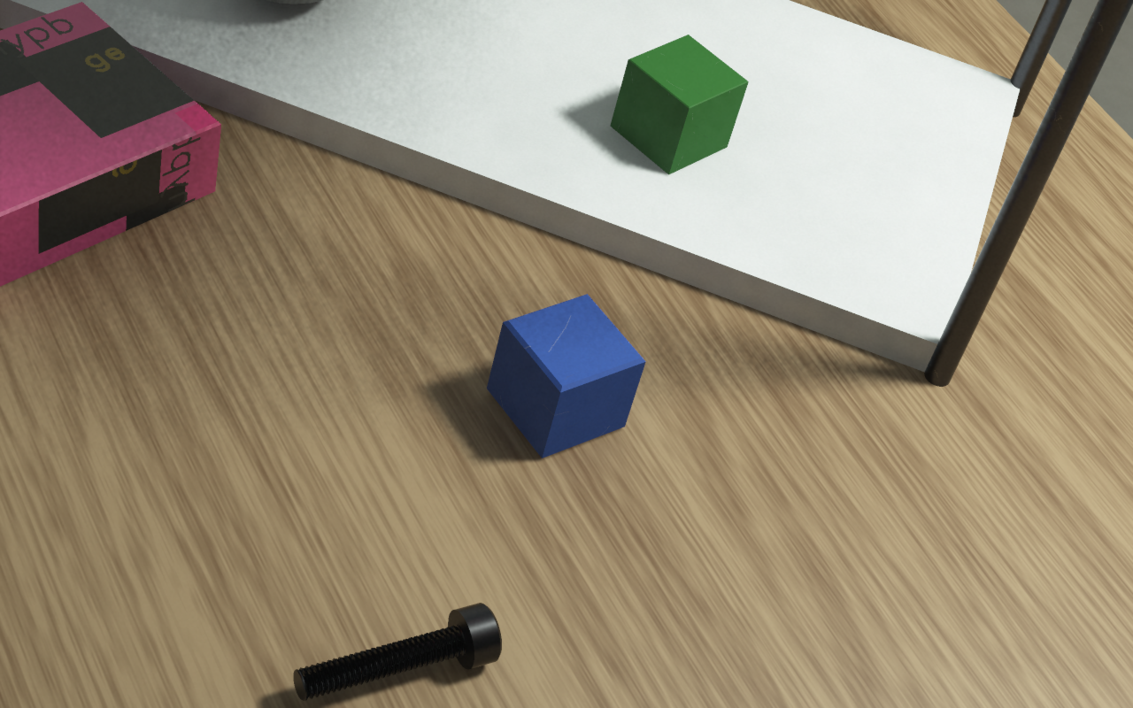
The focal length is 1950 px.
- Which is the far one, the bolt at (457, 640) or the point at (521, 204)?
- the point at (521, 204)
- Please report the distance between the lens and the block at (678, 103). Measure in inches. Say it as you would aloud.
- twenty-four inches
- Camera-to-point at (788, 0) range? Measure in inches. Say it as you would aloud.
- twenty-eight inches
